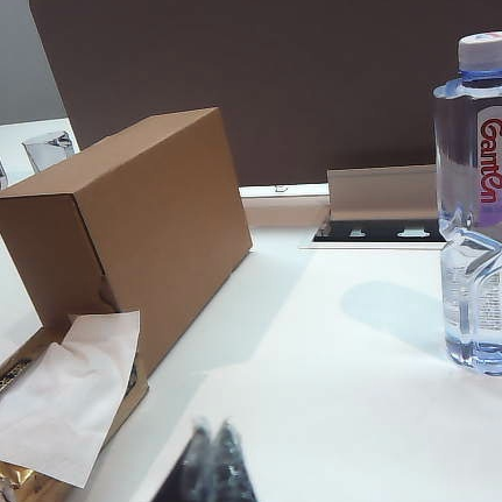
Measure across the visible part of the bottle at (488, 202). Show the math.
True size ≈ 23.4 cm
Opposite edges: (488, 33), (488, 374)
Size in pixels = 374 - 33 = 341 px
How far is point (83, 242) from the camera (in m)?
0.394
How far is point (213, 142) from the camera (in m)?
0.546
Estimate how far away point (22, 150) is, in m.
1.344
